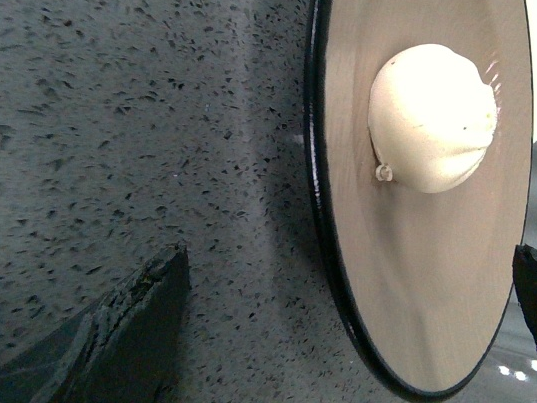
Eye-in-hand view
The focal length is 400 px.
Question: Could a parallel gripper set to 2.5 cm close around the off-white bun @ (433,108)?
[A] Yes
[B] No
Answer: [B] No

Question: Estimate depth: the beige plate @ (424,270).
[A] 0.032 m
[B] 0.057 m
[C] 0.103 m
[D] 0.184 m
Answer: [D] 0.184 m

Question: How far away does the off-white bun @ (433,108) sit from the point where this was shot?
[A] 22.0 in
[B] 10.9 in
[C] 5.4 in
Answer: [C] 5.4 in

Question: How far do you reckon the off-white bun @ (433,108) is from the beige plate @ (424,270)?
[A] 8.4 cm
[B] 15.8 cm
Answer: [A] 8.4 cm

